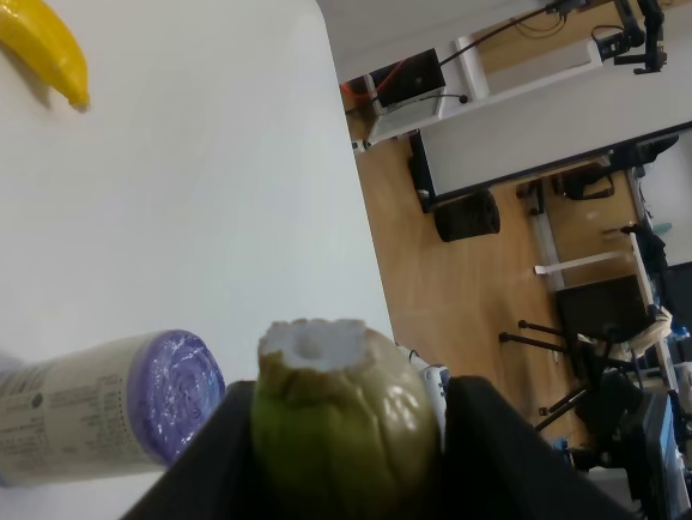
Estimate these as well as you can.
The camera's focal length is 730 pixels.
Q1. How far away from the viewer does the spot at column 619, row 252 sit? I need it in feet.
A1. about 18.0 feet

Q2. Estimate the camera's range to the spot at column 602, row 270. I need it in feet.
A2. about 18.6 feet

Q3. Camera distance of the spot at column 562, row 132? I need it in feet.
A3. about 13.6 feet

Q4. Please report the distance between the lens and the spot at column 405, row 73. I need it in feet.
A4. about 11.4 feet

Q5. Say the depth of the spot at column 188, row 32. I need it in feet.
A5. about 2.1 feet

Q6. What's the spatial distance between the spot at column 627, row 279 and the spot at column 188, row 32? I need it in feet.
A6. about 17.0 feet

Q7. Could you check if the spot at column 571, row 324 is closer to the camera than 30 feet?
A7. yes

